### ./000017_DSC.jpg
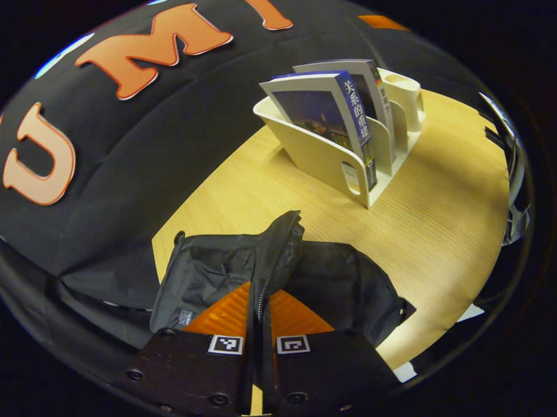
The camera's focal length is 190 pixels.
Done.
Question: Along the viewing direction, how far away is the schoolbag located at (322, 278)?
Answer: 0.243 metres

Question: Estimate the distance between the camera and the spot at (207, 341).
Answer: 0.057 metres

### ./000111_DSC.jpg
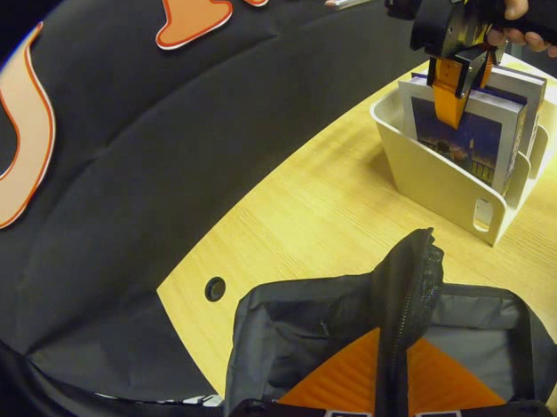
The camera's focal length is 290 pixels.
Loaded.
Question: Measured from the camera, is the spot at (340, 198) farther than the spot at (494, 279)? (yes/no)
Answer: yes

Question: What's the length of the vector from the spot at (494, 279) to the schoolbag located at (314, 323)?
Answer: 0.267 metres

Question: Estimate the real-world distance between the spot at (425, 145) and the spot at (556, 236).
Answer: 0.276 metres

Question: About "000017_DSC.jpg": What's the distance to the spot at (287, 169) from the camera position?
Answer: 0.452 metres

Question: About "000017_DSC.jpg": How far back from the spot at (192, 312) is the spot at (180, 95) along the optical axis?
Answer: 0.093 metres

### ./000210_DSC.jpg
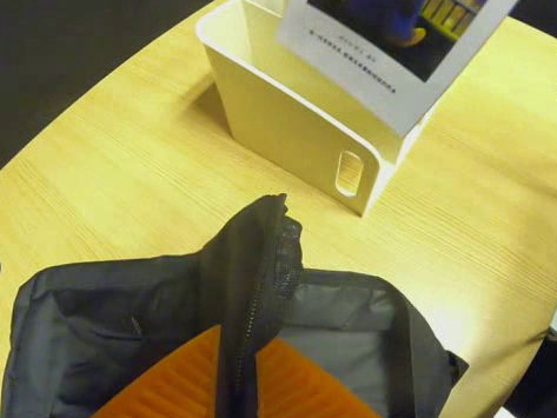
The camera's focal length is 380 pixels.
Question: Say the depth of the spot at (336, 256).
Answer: 0.416 metres

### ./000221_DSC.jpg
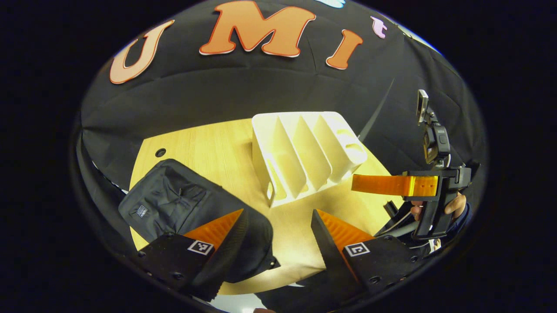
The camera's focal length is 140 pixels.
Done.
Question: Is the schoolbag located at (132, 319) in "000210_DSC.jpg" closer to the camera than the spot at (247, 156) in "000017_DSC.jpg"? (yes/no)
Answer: yes

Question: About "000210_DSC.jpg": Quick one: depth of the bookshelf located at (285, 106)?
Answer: 0.345 metres

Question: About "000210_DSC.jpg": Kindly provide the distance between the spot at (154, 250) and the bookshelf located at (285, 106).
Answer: 0.238 metres

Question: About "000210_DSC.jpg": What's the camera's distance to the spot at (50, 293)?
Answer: 0.319 metres

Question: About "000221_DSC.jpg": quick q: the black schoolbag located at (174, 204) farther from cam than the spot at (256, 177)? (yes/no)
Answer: no

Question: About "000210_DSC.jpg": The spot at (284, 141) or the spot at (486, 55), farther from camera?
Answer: the spot at (486, 55)

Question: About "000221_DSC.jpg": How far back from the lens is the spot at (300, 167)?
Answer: 0.340 metres

